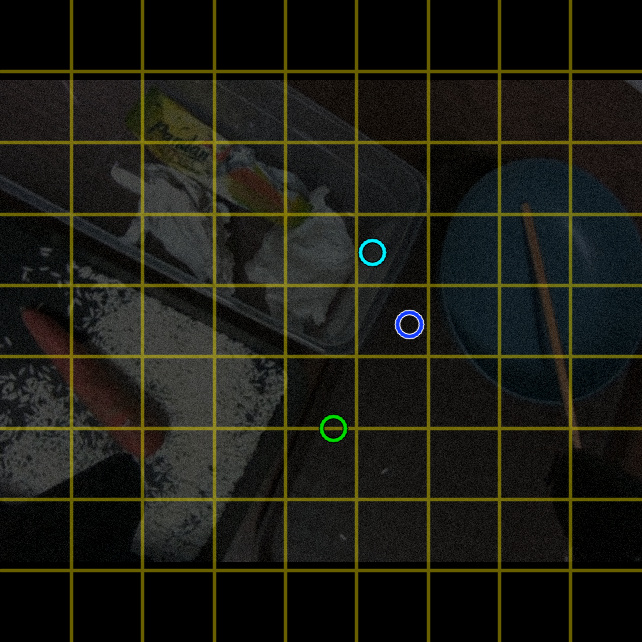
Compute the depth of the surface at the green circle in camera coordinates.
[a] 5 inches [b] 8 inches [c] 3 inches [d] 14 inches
d

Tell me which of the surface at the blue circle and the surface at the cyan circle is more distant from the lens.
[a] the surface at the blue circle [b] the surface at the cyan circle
a

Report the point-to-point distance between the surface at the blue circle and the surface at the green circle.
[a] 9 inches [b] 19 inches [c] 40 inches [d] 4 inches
d

